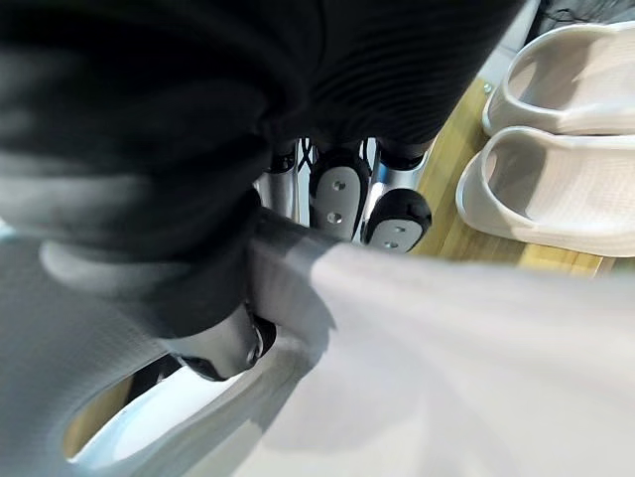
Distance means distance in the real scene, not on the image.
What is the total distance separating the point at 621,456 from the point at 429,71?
9.1cm

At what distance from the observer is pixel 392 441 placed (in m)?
0.074

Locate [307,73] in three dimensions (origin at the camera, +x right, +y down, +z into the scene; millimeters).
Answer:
(0, -31, 53)

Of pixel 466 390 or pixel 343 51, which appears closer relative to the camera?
pixel 343 51

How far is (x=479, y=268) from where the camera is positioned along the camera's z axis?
80mm

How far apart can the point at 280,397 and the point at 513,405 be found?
0.057 meters

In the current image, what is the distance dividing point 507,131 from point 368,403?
0.295 metres

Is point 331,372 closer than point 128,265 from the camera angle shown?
No

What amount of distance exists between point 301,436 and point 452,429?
0.037m

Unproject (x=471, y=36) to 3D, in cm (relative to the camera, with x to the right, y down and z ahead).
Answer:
(2.9, -3.8, 5.2)

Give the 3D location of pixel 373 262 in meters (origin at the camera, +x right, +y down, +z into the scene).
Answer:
(0.016, 0.003, 0.076)

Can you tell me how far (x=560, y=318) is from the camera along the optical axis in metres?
0.070

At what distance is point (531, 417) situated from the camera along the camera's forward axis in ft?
0.221

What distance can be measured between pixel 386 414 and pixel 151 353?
0.195ft

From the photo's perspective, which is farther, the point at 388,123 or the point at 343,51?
the point at 388,123

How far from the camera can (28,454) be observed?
62 millimetres

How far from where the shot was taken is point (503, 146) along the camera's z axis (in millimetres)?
274

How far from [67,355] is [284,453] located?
0.175 feet

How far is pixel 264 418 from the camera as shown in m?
0.079

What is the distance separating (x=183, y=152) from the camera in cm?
4.6

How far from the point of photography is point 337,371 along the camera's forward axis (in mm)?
79
